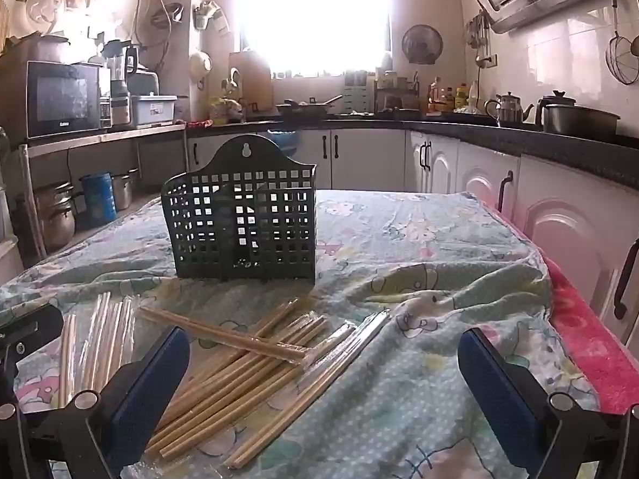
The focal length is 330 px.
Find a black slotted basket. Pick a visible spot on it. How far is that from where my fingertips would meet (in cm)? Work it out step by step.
Where the fingertips would meet: at (326, 331), depth ≈ 12.9 cm
Black slotted basket: at (241, 217), depth ≈ 36.9 cm
Forward = object depth - fingertip depth = 36.9 - 12.9 = 24.0 cm
Right of the fingertips ≈ -9.5 cm
Down from the fingertips ≈ -6.2 cm
Total distance = sqrt(forward^2 + right^2 + down^2) = sqrt(24.0^2 + (-9.5)^2 + (-6.2)^2) = 26.5 cm
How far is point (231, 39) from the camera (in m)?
2.05
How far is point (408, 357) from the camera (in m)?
0.26
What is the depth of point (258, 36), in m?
2.15
